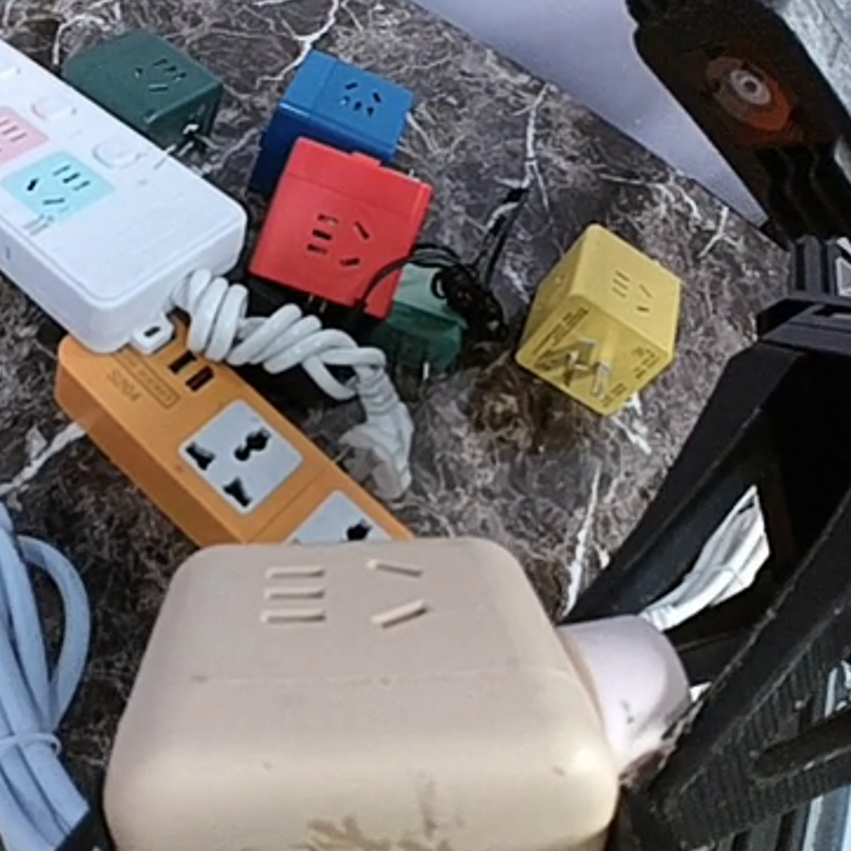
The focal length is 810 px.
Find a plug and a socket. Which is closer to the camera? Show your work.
Plug: pixel (600, 327), depth ≈ 36.2 cm
Socket: pixel (189, 431), depth ≈ 28.4 cm
Comparison: 28.4 < 36.2
Closer: socket
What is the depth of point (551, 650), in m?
0.090
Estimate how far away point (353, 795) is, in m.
0.075
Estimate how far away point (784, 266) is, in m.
0.561
